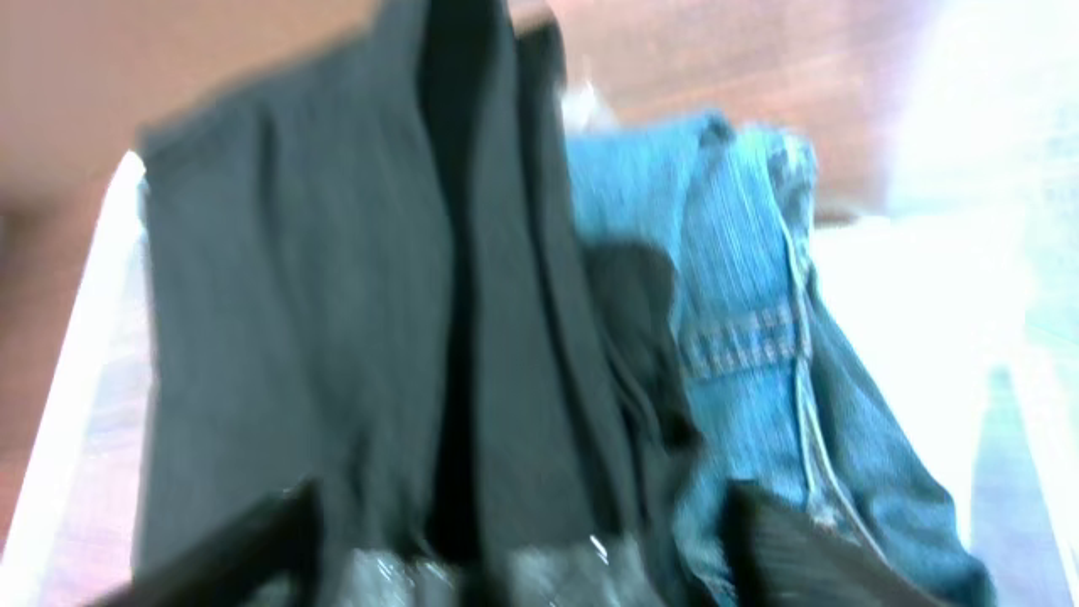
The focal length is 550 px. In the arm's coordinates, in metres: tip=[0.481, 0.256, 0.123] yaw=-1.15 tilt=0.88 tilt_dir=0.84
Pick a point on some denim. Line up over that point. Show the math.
Denim: at (692, 186)
Going straight down, the gripper lands at: (553, 502)
Gap right in the picture ~ 0.026 m
Gap up in the picture ~ 0.076 m
Picture right, in the arm's axes = (cos(yaw), sin(yaw)) = (cos(-1.15), sin(-1.15)) = (0.408, -0.913)
Picture up, in the arm's axes = (-sin(yaw), cos(yaw)) = (0.913, 0.408)
Move = gap right * picture right + gap up * picture up = 0.026 * (0.408, -0.913) + 0.076 * (0.913, 0.408) = (0.080, 0.007) m
Target = tip + move = (0.481, 0.256) + (0.080, 0.007) = (0.561, 0.263) m
Length of the move = sqrt(0.080**2 + 0.007**2) = 0.080 m
Lined up before the move (within 0.02 m)? 0.080 >= 0.02, so no
